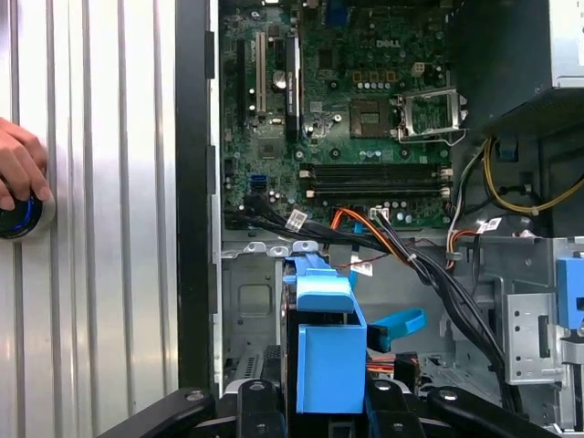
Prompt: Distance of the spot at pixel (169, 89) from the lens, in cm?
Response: 40.7

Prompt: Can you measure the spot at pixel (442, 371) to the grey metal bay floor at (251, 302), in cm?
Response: 21.1

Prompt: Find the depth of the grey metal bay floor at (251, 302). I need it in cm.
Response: 39.6

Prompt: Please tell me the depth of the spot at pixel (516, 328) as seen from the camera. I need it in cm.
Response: 24.0

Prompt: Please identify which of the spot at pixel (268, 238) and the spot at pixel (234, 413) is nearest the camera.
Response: spot at pixel (234, 413)

